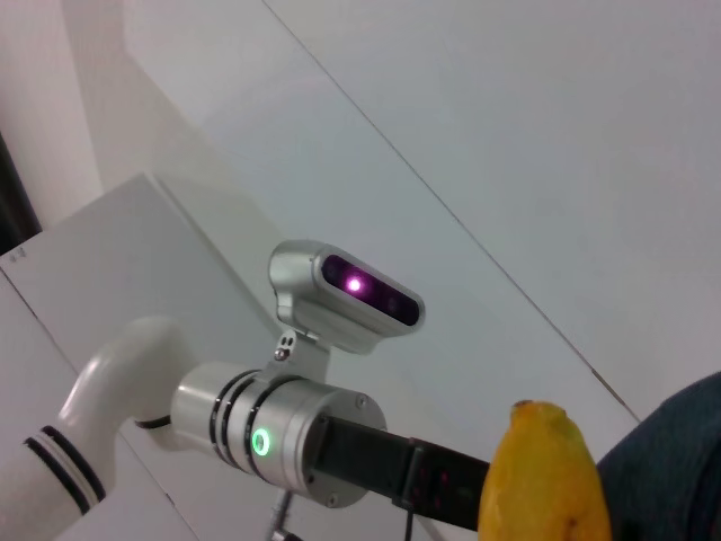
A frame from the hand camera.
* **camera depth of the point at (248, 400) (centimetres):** 39.3
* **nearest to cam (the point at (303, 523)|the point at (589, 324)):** point at (589, 324)
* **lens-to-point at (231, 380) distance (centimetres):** 41.0
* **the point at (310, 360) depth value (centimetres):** 41.8
